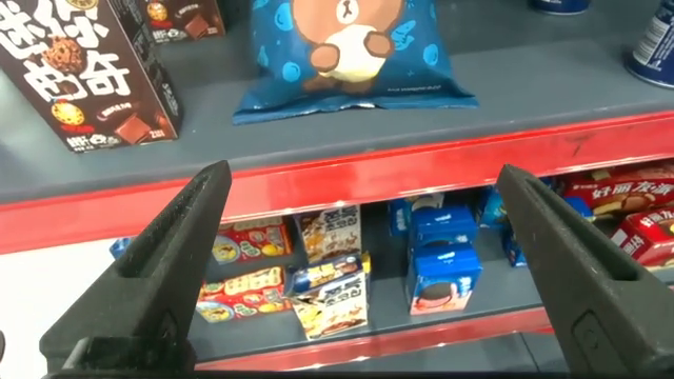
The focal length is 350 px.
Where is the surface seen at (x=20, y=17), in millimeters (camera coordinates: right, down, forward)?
(-192, -105, 214)

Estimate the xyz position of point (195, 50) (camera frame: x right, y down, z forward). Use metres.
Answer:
(-0.166, -0.165, 0.411)

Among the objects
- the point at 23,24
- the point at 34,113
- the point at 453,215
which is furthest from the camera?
the point at 453,215

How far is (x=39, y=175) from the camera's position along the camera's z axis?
10.85 inches

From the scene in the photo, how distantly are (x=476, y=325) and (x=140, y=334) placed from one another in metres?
0.63

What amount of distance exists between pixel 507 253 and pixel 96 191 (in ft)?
2.11

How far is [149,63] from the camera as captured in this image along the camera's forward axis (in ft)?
0.85

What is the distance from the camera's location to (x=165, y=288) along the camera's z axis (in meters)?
0.08

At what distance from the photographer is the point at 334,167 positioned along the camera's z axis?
10.63 inches

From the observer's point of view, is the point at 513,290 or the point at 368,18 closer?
the point at 368,18

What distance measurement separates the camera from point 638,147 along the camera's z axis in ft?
0.97

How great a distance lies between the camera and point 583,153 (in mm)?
292

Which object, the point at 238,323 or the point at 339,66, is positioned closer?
the point at 339,66

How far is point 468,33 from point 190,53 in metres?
0.32

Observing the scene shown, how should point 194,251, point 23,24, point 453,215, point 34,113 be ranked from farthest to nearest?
point 453,215 → point 34,113 → point 23,24 → point 194,251

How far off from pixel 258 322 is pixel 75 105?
43.7 cm

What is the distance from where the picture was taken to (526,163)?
290mm

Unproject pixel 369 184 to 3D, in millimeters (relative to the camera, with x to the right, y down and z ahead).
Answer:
(26, -4, 277)

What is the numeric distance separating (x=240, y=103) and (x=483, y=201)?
0.50 metres

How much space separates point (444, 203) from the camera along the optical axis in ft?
1.96

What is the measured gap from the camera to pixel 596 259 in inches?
3.22

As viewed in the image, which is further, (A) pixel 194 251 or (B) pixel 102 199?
(B) pixel 102 199

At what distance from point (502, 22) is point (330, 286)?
0.39 metres
